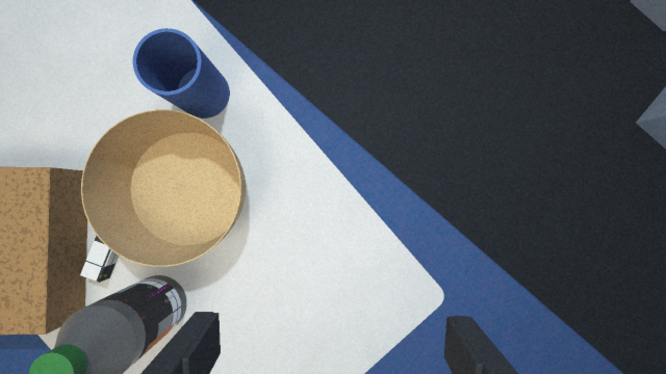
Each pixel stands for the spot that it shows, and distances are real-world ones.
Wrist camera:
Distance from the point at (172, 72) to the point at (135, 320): 245 millimeters
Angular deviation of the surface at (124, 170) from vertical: 12°
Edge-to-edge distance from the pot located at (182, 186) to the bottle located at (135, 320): 28 millimeters
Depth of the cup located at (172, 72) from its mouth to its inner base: 82 millimeters
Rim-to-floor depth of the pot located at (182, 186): 60 millimeters
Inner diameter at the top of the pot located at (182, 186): 147 millimeters
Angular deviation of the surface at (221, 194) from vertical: 90°
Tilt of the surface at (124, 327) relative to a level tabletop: 57°
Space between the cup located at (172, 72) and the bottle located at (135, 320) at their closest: 184 millimeters
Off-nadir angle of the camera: 2°
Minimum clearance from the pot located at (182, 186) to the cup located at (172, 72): 8 millimeters
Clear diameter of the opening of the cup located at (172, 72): 53 millimeters
